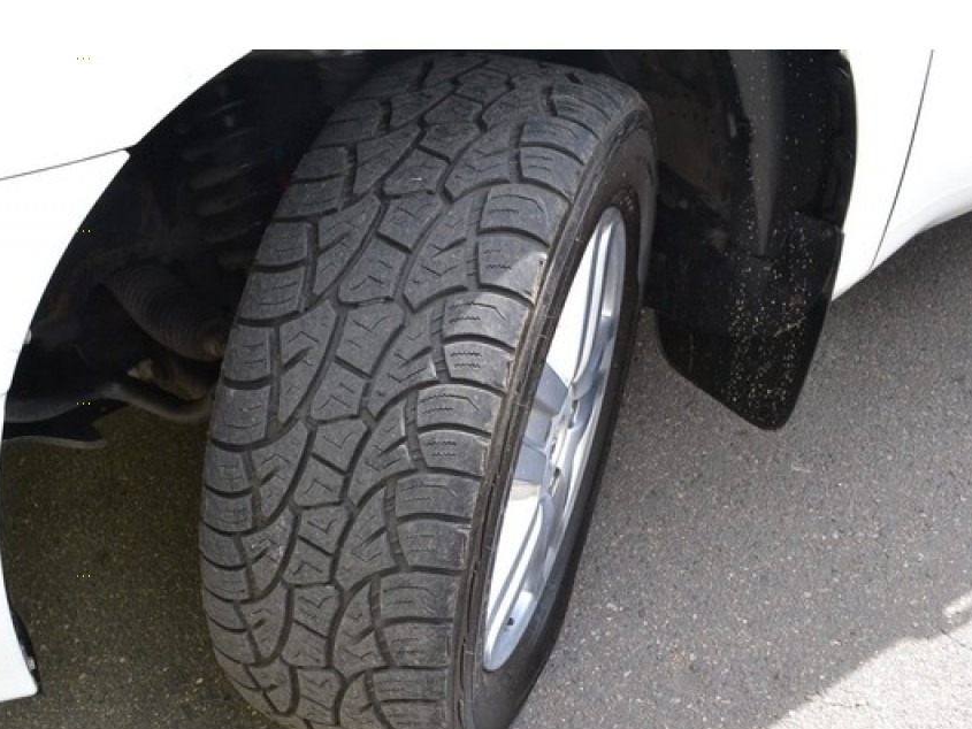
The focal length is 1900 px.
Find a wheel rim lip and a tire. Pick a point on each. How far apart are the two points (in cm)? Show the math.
Wheel rim lip: pixel (556, 440), depth ≈ 212.5 cm
Tire: pixel (419, 403), depth ≈ 174.4 cm
Gap across the image ≈ 15.4 cm
Depth gap = 212.5 − 174.4 = 38.1 cm
Distance = √(gap across the image² + depth gap²) = √(15.4² + 38.1²) = 41.1 cm
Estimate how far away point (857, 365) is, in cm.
268.6
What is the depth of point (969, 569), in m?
2.379
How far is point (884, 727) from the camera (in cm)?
219.5
